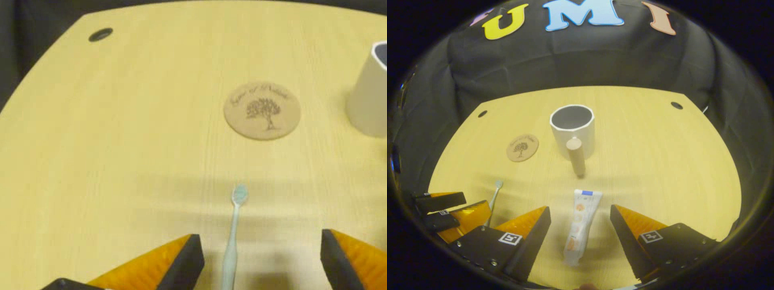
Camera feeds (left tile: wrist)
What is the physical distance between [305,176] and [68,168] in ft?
0.925

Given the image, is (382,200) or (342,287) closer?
(342,287)

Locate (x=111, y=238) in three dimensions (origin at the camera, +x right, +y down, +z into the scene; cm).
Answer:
(-9.0, 10.7, 23.5)

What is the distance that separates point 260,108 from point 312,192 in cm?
13.0

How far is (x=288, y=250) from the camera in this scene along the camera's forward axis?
0.663 ft

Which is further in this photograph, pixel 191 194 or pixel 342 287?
pixel 191 194

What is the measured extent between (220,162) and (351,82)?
0.780 ft

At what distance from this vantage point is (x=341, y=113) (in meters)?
0.275

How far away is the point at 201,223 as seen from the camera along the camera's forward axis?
0.758ft

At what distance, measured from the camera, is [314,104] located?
289 millimetres

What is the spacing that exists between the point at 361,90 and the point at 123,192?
29.3cm

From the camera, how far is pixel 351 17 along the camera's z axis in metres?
0.414

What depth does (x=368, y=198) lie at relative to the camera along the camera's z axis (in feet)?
0.689

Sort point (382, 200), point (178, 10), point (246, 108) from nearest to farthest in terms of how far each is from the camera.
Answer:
point (382, 200) → point (246, 108) → point (178, 10)

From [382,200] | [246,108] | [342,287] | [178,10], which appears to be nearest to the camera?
[342,287]

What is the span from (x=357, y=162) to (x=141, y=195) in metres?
0.240

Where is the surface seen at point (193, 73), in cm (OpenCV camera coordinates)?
(-0.4, -11.7, 35.2)

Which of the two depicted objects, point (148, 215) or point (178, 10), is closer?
point (148, 215)

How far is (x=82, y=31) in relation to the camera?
509 mm

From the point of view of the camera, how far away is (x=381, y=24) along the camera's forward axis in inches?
15.43

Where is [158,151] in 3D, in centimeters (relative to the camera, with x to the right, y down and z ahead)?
(-4.1, 0.9, 28.4)

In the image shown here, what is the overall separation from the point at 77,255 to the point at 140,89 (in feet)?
0.840

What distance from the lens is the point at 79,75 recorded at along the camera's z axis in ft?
1.300
